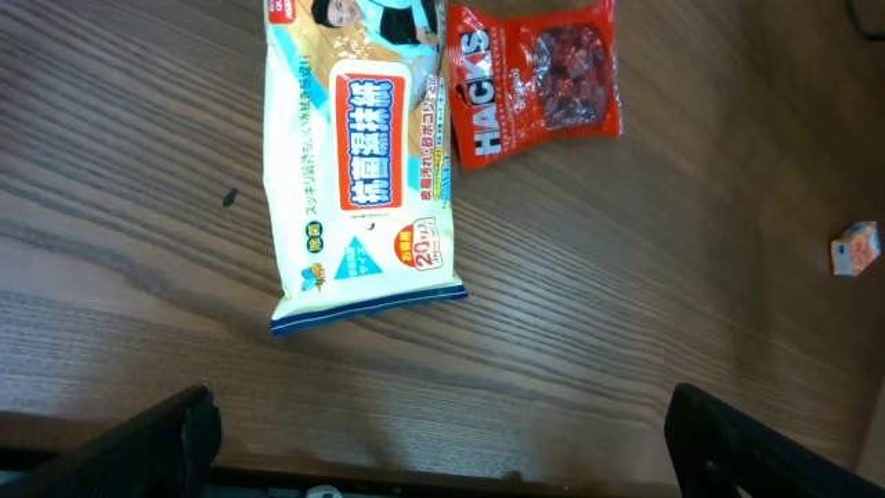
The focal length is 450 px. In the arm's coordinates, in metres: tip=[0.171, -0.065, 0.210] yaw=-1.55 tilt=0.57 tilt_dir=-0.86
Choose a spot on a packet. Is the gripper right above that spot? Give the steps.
Packet: pixel (357, 161)
Where the gripper would land: (294, 272)
Offset right in the image ≈ 0.038 m
Offset up in the image ≈ 0.068 m
Image right, in the arm's axes = (cos(yaw), sin(yaw)) = (cos(-1.55), sin(-1.55)) = (0.021, -1.000)
Image up, in the arm's axes = (-sin(yaw), cos(yaw)) = (1.000, 0.021)
Move = offset right * image right + offset up * image up = 0.038 * (0.021, -1.000) + 0.068 * (1.000, 0.021) = (0.069, -0.037) m
Target = tip + move = (0.171, -0.065) + (0.069, -0.037) = (0.240, -0.102) m
Length of the move = sqrt(0.069^2 + (-0.037)^2) = 0.078 m
Lined up (within 0.02 m)? 0.078 >= 0.02, so no
